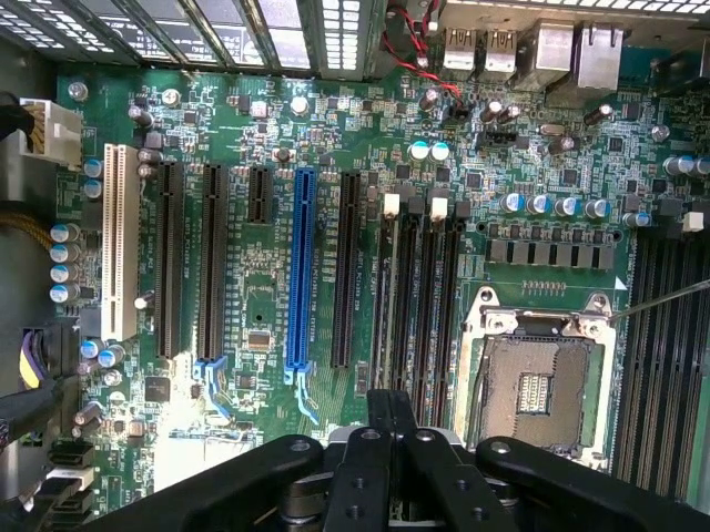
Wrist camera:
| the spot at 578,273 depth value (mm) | 209 |
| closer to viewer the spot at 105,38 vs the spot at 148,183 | spot at 105,38 |
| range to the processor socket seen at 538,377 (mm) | 211 |
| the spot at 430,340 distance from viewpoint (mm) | 208 |
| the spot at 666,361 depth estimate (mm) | 213 |
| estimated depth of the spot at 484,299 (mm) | 208 |
